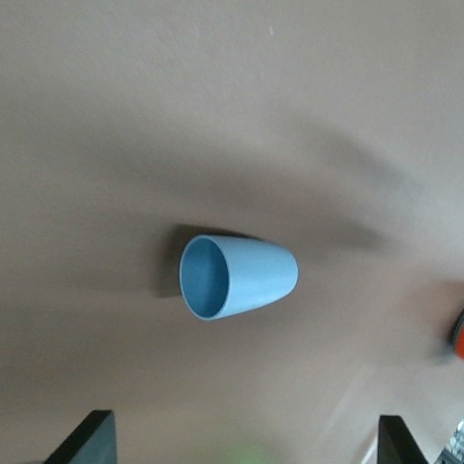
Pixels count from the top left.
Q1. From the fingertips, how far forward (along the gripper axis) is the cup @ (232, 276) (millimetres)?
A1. 222 mm

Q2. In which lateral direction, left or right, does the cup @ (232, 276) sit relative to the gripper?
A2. left

